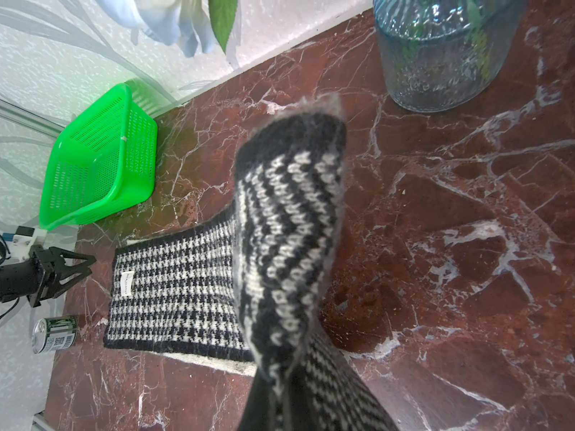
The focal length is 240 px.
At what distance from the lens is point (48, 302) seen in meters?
0.65

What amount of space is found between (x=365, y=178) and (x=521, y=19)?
227 mm

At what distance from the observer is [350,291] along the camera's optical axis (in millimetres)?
308

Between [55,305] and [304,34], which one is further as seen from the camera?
[55,305]

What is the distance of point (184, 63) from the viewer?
1.674ft

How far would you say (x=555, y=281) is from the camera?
9.07 inches

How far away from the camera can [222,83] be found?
506mm

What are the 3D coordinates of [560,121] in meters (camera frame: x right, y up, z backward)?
(0.268, 0.086, -0.251)

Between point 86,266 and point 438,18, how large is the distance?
674 millimetres

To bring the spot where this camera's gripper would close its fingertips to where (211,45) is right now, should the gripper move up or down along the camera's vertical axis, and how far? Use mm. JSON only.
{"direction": "up", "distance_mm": 173}

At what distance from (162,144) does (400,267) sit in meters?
0.56

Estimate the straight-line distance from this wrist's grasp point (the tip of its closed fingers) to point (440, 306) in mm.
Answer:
240

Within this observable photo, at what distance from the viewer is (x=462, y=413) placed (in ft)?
0.79

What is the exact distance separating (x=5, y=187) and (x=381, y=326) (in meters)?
0.92

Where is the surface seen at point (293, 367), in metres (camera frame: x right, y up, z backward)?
(0.002, -0.044, -0.075)

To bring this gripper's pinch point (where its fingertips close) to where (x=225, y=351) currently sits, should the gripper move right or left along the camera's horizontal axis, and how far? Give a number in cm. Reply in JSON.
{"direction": "left", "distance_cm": 9.0}

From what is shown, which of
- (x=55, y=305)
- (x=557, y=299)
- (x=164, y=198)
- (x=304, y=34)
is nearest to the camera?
(x=557, y=299)

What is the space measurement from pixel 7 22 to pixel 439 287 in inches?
31.20

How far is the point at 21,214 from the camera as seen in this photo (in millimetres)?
621

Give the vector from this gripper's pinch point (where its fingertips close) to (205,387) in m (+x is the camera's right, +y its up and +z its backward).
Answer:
(-0.127, -0.204, -0.282)

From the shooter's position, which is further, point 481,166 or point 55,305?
point 55,305

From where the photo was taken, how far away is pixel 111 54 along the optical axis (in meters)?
0.48

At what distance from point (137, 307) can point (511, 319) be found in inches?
22.57

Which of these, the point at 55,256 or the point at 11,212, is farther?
the point at 11,212

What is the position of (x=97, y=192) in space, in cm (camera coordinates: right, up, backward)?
(-53.7, 6.0, -66.0)

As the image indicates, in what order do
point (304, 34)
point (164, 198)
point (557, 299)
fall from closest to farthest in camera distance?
point (557, 299) < point (304, 34) < point (164, 198)

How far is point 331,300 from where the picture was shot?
316 mm
